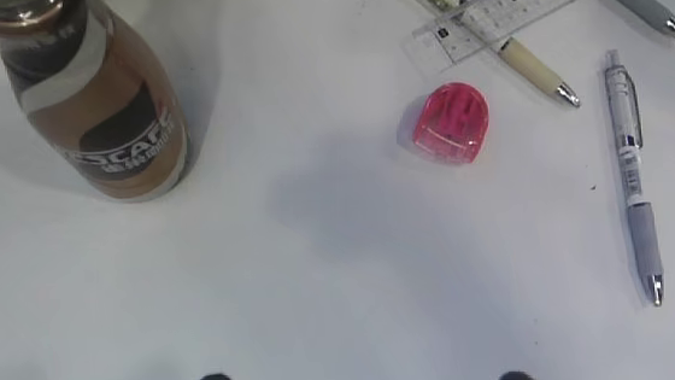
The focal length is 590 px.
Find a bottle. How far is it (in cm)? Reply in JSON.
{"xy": [91, 85], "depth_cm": 21.5}
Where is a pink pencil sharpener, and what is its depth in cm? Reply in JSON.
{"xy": [452, 127], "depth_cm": 31.9}
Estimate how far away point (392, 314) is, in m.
0.310
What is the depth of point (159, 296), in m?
0.303
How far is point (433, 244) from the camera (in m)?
0.319
